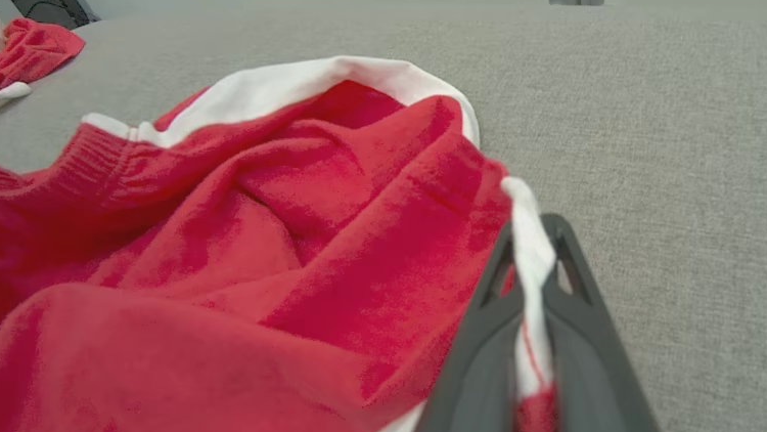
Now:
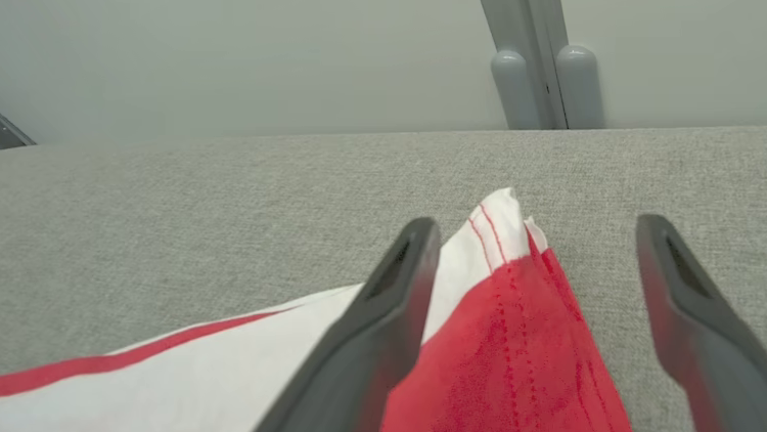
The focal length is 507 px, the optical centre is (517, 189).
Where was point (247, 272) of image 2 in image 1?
[450, 20]
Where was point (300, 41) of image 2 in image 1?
out of view
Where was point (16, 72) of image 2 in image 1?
out of view
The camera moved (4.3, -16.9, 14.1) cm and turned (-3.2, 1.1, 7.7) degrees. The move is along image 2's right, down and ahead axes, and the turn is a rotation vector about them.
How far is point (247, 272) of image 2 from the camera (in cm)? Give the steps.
In image 1: (450, 20)
Lens distortion: small
With the camera's turn undone = (450, 20) rotated by (3.2, -1.1, -7.7) degrees = (414, -1)
Parallax in y = -1 - 272 = -273 px
Pixels from centre = -1 - 189 = -190 px
Depth = (focal length * move down - pixels from centre * move ahead) / parallax = (507 * (-16.9) - (-190) * 14.1) / (-273) = (-8568.3 - (-2679)) / (-273) = -5889.3 / (-273) = 21.6 cm
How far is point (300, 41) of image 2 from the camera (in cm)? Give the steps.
In image 1: out of view, so can't triangulate
Estimated depth: about 53.4 cm
